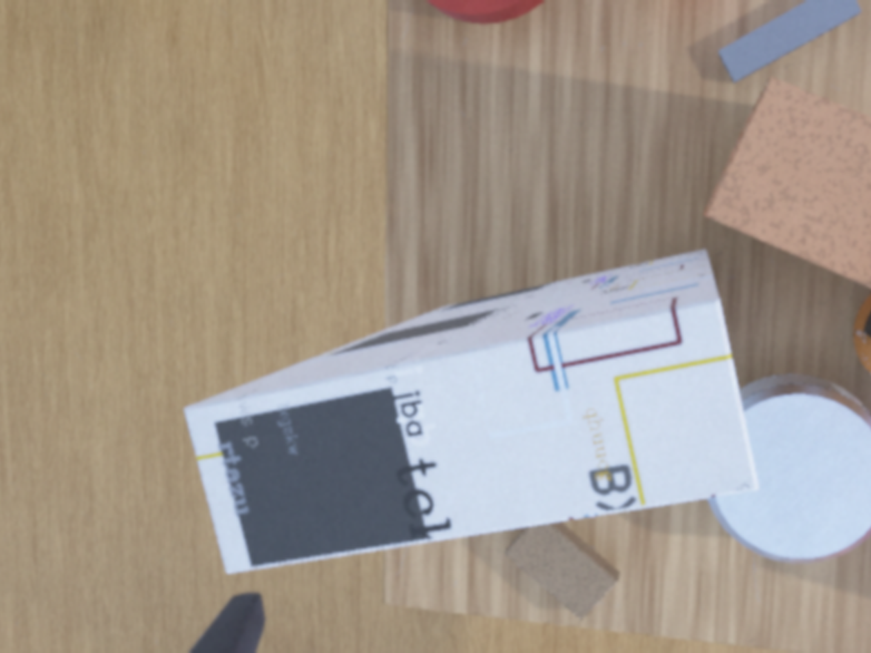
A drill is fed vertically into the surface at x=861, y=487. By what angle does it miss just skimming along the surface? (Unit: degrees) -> 90
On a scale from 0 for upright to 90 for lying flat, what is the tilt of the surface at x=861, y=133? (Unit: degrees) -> 90
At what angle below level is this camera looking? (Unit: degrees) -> 72
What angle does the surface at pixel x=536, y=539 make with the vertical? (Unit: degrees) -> 90
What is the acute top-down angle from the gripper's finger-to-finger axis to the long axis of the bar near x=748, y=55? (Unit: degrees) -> 26
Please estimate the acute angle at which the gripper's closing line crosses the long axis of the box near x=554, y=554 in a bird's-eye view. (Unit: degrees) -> 41
